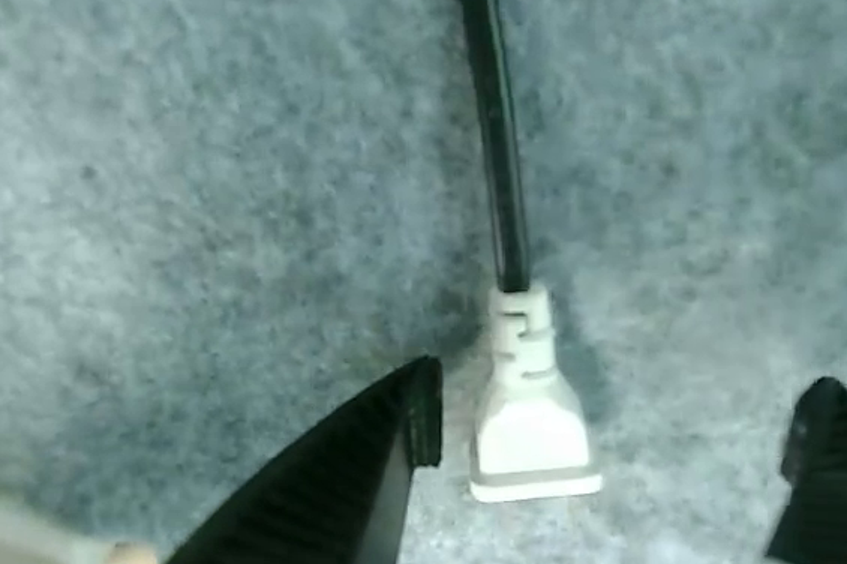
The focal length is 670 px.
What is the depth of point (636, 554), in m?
0.140
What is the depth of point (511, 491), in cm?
12.0
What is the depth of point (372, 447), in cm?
9.7
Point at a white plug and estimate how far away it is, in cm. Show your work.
Position in the image: (531, 452)
Edge pixels: (519, 293), (537, 497)
Apparent size = √((537 - 519)² + (497 - 293)²) = 205 px
Physical size ≈ 3.7 cm
Distance from the camera = focal length × physical size / apparent size = 670 × 3.7 / 205 = 12.1 cm
